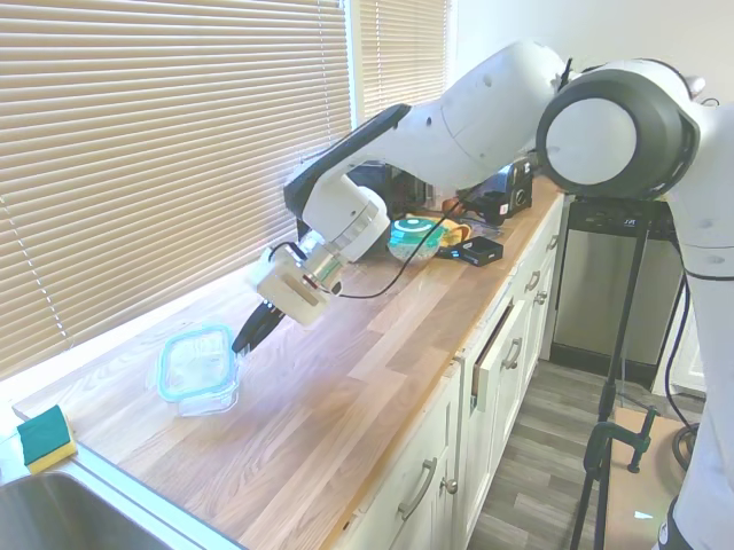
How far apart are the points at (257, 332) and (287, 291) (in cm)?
8.8
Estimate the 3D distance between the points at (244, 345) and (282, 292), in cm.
11.1
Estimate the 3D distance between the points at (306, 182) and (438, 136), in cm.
21.6
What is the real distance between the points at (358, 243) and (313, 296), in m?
0.183
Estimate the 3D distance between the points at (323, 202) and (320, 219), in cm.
2.7
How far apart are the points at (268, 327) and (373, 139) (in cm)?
38.0
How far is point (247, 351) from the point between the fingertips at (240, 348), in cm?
1.3
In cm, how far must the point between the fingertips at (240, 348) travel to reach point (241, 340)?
1.8
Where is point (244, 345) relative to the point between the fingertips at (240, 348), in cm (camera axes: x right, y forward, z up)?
1.2, -1.4, 0.8
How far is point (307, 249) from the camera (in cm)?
75.9
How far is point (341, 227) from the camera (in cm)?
67.3
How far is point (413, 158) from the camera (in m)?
0.542
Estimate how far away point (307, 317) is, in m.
0.839
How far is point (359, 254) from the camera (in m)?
0.691
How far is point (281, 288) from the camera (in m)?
0.737
